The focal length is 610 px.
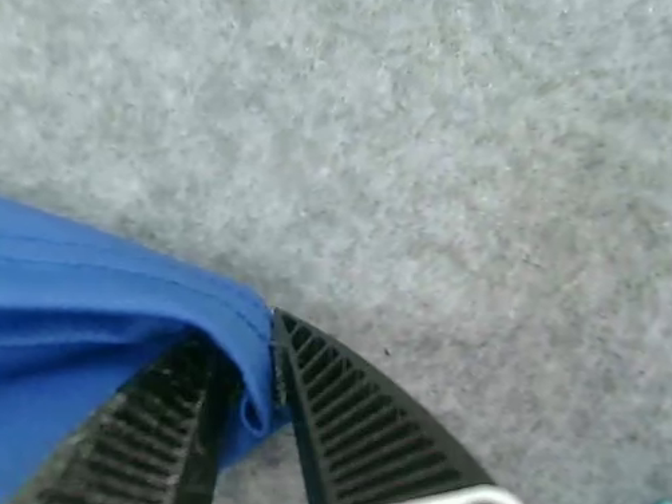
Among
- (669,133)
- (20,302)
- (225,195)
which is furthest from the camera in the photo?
(669,133)

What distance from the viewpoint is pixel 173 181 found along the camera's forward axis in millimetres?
126

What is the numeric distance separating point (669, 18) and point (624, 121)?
1.16 inches

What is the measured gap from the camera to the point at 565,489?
142mm

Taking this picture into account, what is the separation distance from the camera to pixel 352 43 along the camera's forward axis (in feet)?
0.446

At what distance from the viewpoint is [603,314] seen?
0.481 feet

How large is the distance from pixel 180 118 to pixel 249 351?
0.051 metres

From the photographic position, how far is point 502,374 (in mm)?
140

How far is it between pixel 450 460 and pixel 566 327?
0.068 meters

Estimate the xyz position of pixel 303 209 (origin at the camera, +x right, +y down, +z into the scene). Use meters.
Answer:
(-0.007, -0.009, 0.132)

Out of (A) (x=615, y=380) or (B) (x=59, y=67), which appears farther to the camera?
(A) (x=615, y=380)

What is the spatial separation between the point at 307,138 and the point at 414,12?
39 mm

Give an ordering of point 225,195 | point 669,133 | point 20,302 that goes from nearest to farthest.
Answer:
point 20,302, point 225,195, point 669,133

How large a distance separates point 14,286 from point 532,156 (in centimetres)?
11.3

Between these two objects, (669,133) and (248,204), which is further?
(669,133)

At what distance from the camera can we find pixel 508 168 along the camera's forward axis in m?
0.143

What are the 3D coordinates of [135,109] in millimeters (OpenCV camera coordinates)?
(-42, -30, 125)

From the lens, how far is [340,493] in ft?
0.278

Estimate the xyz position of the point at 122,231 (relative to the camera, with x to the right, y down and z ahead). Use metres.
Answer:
(-0.044, -0.004, 0.123)

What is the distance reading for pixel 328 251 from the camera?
13.3 centimetres

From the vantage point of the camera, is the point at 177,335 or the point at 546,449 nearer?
the point at 177,335

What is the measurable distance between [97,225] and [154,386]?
0.127 ft

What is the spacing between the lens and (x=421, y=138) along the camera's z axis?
0.139 metres
